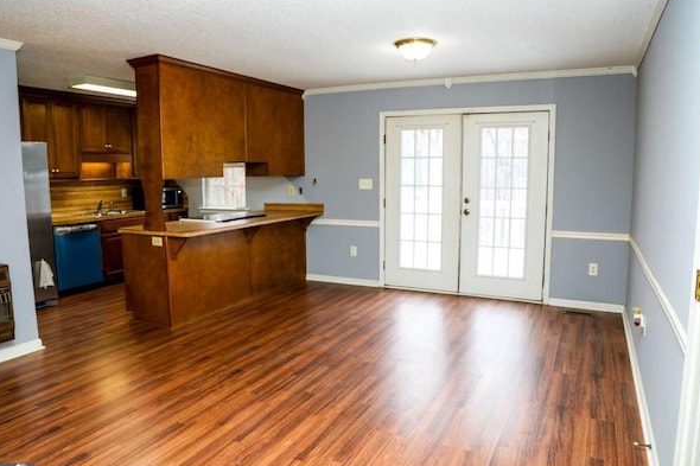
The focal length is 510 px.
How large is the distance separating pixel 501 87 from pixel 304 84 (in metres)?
2.11

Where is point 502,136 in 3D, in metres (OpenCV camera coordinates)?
(1.56, -0.98, 5.28)

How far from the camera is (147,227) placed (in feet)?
14.8

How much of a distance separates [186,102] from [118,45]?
765mm

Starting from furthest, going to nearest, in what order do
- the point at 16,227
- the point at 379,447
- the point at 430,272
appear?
the point at 430,272, the point at 16,227, the point at 379,447

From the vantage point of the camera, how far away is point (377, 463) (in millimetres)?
2446

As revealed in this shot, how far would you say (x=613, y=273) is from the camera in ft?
16.3

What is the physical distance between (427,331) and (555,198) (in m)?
1.96

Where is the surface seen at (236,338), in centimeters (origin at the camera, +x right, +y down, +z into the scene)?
(-94, 88, 422)

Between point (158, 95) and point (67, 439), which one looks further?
point (158, 95)

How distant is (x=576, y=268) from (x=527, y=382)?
2.15 metres

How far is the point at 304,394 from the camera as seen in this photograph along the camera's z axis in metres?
3.18

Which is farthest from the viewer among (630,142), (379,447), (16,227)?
(630,142)

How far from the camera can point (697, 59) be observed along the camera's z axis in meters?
1.87

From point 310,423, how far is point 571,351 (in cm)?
219

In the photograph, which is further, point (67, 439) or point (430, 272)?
point (430, 272)

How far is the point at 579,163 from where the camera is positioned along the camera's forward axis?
4998 millimetres

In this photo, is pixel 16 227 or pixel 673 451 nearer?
pixel 673 451

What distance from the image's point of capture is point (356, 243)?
6128 mm

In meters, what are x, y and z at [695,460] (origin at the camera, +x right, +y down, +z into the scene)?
(1.10, 0.72, 1.65)

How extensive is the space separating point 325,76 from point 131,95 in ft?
6.64

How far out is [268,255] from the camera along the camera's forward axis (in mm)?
5737

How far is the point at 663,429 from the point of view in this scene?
219cm
